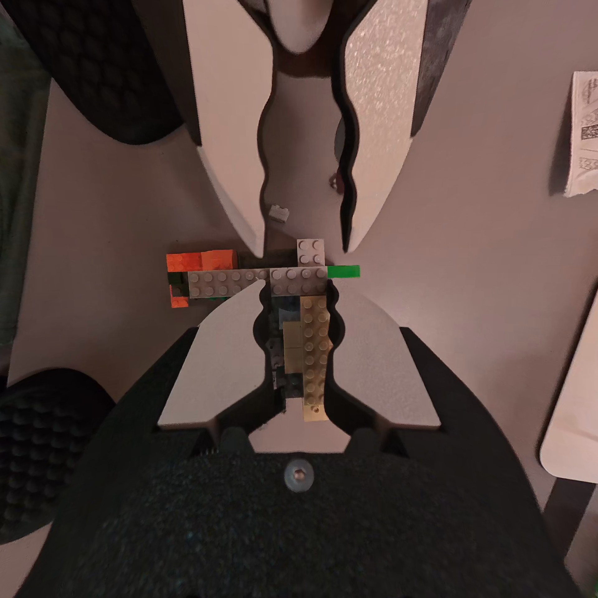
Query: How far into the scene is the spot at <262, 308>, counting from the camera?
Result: ~4.1 inches
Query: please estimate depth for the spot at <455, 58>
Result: ~8.4 inches
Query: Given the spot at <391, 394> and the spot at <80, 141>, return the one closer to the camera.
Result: the spot at <391, 394>
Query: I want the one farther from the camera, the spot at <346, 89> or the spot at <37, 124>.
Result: the spot at <37, 124>
